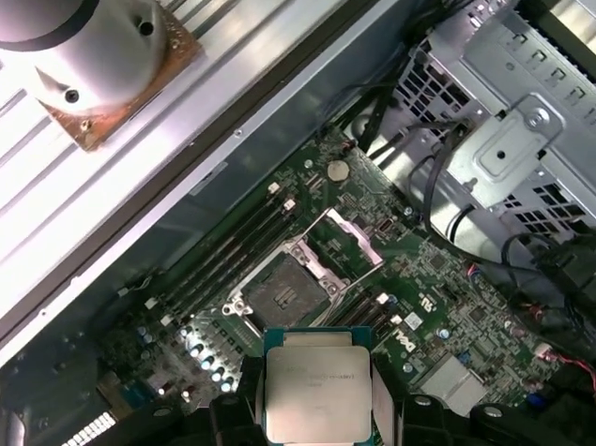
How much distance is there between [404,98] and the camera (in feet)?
1.145

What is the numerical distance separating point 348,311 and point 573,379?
0.195 metres

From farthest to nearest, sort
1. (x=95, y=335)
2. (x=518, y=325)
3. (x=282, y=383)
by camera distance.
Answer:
(x=518, y=325), (x=95, y=335), (x=282, y=383)

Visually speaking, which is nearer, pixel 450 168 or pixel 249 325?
pixel 450 168

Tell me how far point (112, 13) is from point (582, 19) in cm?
44.0

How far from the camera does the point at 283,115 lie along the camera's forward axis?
0.225 m

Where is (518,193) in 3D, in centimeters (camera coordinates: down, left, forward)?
(-2.5, -18.7, 31.4)

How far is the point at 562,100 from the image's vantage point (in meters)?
0.265

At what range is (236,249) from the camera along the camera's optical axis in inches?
13.33

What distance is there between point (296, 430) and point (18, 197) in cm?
36.7

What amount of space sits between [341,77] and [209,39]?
17.8 centimetres

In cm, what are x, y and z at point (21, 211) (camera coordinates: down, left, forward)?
(-1.2, 27.3, 36.3)

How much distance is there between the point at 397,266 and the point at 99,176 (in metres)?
0.300

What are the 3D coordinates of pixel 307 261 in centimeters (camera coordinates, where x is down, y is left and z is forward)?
(3.5, -0.8, 33.3)

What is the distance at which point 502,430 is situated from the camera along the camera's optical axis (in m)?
0.098

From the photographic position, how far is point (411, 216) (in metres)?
0.341

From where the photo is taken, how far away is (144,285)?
317 mm

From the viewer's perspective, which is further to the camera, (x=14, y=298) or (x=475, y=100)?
(x=14, y=298)

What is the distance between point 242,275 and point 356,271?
103 millimetres

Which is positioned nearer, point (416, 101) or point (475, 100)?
point (475, 100)

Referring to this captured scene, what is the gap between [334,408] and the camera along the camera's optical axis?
148 mm

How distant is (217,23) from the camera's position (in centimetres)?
37.9

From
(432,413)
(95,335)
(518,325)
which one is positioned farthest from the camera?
(518,325)
